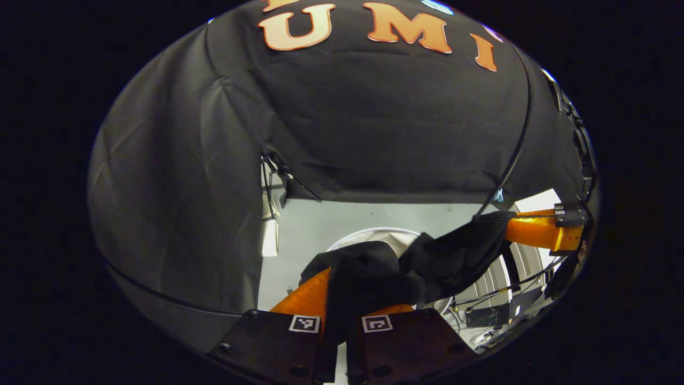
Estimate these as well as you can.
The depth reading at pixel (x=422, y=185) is 105.2 cm.
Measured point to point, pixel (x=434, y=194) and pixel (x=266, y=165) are 117.4 cm apart.
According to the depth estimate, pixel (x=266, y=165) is 102.6 cm from the camera.
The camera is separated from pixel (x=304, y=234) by 112.1 cm.
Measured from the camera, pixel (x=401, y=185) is 108.2 cm away.
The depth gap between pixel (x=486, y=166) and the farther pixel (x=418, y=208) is 44.8 cm.
